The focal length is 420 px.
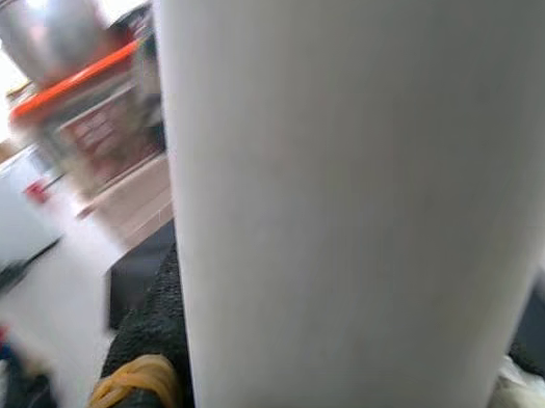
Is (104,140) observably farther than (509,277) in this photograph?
Yes

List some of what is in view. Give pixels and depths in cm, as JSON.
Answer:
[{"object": "table leg", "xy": [364, 199], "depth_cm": 4.7}]

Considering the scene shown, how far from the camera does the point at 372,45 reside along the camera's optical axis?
43 mm

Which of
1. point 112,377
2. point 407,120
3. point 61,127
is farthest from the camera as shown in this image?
point 61,127

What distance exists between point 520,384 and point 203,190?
0.199 ft

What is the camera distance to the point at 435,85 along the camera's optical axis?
0.044 meters

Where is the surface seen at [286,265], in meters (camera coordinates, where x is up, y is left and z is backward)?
(-0.008, -0.002, -0.052)

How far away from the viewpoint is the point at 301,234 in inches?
1.97

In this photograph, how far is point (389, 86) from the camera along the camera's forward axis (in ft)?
0.144

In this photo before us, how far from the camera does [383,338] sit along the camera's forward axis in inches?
2.12

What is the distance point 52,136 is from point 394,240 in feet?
3.651

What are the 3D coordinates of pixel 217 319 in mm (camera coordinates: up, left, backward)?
(-17, 8, -60)

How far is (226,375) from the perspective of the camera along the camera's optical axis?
0.063m

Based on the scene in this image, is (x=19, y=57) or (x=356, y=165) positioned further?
(x=19, y=57)

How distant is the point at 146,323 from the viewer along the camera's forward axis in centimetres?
6.8

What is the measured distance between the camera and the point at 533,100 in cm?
4.5

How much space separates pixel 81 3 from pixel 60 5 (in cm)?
4.9

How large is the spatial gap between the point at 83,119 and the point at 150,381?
107.4 cm
